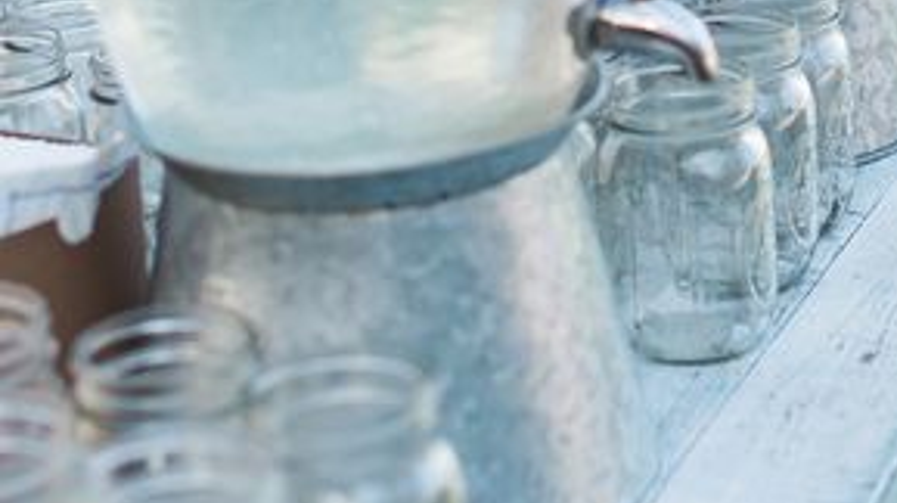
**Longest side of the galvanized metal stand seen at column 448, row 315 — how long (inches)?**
8.1 in.

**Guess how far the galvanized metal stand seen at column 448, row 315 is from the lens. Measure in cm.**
163.9 cm.

